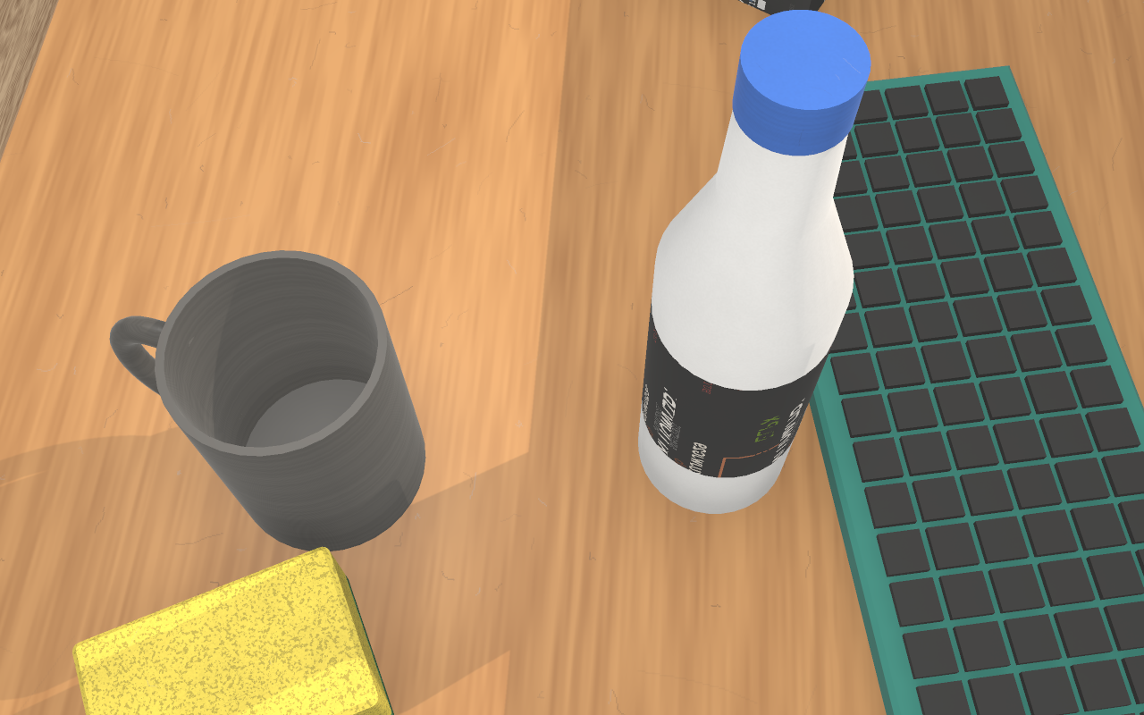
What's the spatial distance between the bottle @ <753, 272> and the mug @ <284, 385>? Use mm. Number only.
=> 235
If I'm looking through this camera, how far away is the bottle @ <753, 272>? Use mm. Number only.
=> 313
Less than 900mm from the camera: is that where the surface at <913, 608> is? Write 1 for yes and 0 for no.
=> 1
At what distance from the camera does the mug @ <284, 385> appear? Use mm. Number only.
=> 473
